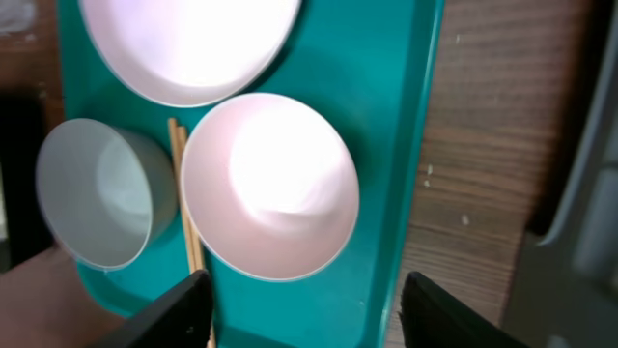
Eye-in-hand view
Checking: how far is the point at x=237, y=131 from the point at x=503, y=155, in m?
0.177 metres
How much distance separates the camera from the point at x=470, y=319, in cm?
6.5 centimetres
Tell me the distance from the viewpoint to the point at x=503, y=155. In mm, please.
195 millimetres
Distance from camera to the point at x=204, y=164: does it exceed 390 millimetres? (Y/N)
N
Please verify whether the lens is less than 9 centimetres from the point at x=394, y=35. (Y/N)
N
